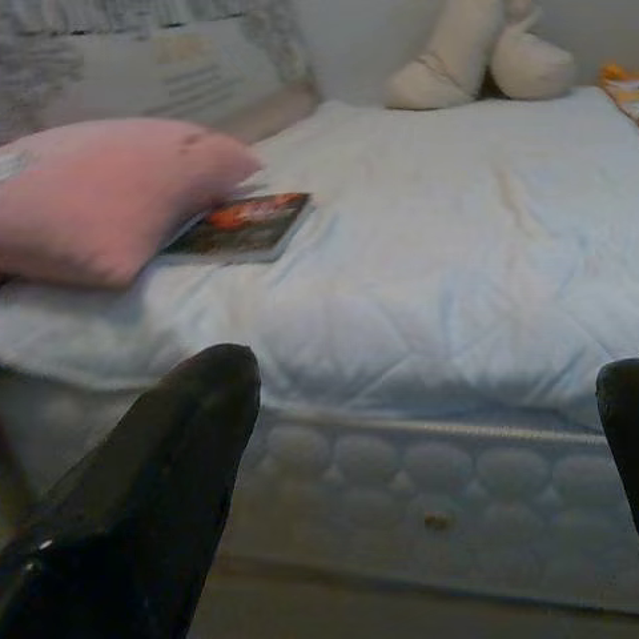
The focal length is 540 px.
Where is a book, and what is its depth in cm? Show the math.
Pixel: (246, 229)
Endpoints: (180, 232), (300, 226)
Size in the image = sqrt((300 - 180)^2 + (232 - 226)^2) = 120 px
Actual size ≈ 14.9 cm
Depth = focal length * actual size / size in the image = 540 * 14.9 / 120 = 67.0 cm
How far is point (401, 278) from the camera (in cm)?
53.9
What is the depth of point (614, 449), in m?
0.096
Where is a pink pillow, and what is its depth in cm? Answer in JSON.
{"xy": [76, 203], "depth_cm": 53.8}
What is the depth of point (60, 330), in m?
0.542
